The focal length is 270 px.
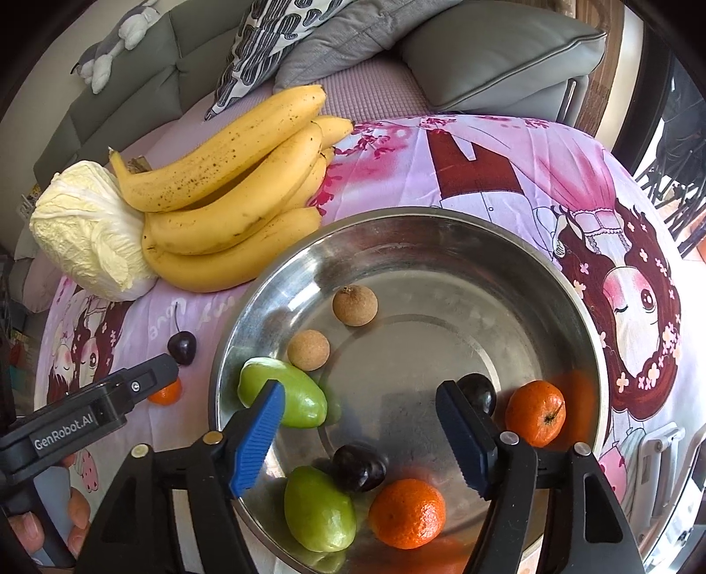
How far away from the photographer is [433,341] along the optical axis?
0.540 ft

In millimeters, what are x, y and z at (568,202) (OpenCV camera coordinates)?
(194, -100, 178)

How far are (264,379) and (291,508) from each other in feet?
0.24

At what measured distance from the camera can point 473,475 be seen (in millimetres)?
67

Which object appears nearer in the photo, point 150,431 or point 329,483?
point 329,483

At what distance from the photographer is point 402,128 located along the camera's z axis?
0.26 m

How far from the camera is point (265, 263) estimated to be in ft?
0.67

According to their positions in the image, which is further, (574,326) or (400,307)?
(400,307)

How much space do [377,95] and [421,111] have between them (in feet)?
0.23

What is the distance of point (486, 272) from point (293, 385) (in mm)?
137

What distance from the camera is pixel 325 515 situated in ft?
0.36

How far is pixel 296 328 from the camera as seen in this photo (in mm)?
181

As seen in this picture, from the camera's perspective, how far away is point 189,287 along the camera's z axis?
0.668 feet

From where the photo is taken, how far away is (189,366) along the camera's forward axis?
0.19m

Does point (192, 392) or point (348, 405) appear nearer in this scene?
point (348, 405)

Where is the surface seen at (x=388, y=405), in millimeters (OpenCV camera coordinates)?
(18, 57, 156)

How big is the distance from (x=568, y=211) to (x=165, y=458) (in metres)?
0.31
